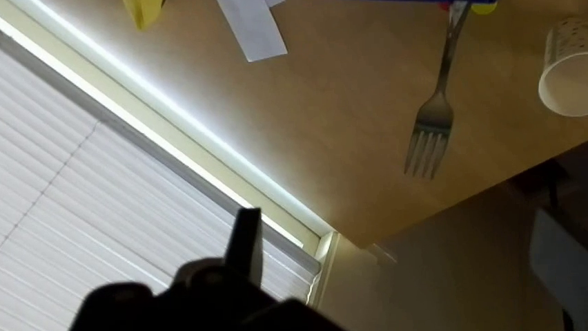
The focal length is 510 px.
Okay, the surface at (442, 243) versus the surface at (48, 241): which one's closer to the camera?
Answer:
The surface at (48, 241) is closer.
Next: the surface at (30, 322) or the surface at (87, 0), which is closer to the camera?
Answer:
The surface at (30, 322), by the look of it.
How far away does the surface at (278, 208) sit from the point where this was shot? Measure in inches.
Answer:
I'd estimate 41.1 inches.
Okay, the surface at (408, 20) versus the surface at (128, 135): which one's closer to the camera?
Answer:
It looks like the surface at (408, 20) is nearer.
